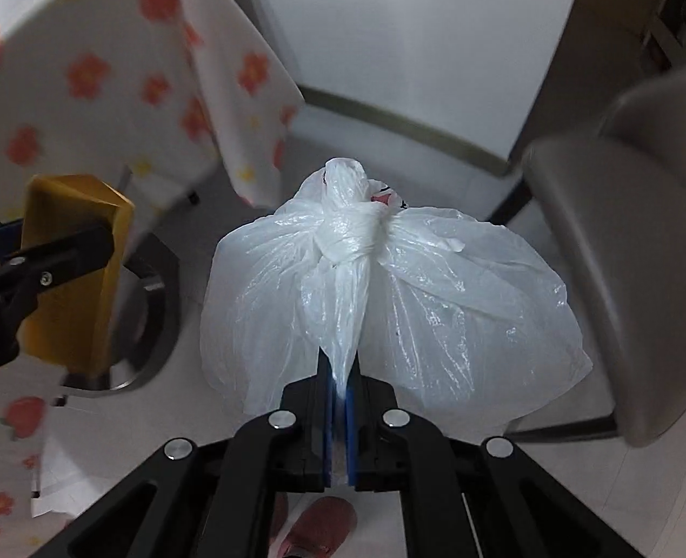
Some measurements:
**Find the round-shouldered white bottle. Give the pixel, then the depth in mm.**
I can't spot any round-shouldered white bottle.

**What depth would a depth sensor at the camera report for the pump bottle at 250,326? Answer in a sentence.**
I don't see any pump bottle in this image.

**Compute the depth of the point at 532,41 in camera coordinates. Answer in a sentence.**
The distance from the camera to the point at 532,41 comes out to 480 mm.

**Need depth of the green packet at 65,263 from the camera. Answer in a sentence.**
I can't find the green packet in this picture.

